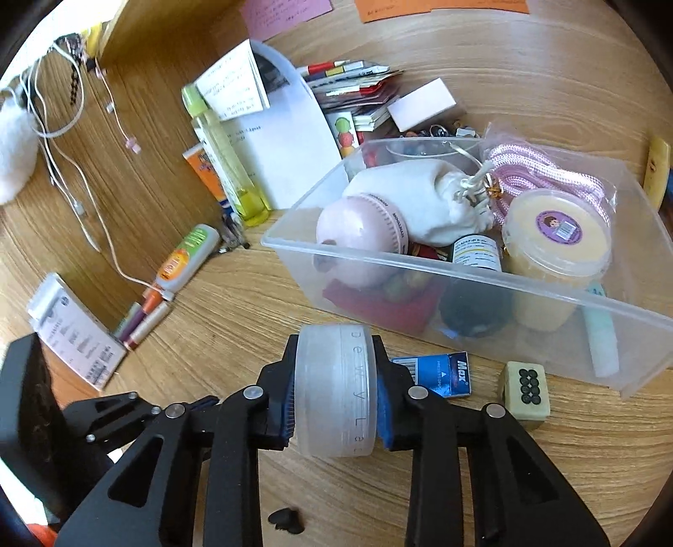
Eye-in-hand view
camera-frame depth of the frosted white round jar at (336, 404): 8.6 centimeters
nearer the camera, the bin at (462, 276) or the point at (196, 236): the bin at (462, 276)
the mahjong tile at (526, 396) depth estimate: 9.0 centimeters
